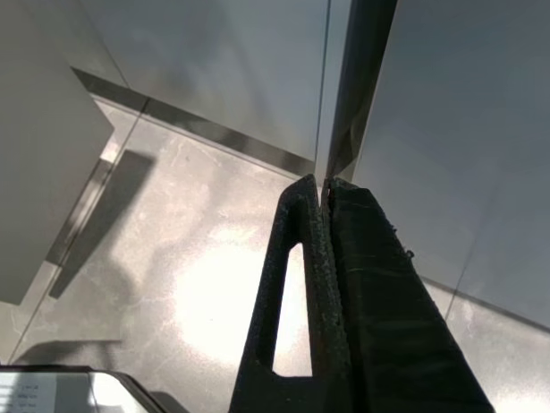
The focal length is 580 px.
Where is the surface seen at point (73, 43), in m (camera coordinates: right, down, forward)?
(-0.274, -0.222, 0.791)

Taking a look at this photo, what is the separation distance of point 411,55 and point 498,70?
0.173 ft

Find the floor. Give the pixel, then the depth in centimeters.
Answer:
[153, 270], 87.7 centimeters

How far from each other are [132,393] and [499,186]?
444mm

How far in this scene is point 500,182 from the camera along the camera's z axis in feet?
1.52

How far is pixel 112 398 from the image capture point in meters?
0.63

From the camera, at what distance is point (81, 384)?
2.077ft

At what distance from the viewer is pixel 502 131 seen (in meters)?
0.40

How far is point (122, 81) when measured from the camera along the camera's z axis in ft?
2.74

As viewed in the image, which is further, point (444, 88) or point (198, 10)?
point (198, 10)

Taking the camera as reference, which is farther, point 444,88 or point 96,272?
point 96,272

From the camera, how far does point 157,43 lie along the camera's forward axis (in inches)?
26.93

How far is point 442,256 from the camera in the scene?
708mm

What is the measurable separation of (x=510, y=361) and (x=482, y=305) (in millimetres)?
88

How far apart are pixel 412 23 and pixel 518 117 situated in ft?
0.33

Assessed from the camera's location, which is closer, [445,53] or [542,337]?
[445,53]

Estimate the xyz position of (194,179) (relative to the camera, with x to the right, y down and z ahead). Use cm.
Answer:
(-12.5, -4.2, 90.7)

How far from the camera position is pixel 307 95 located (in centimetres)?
65.0
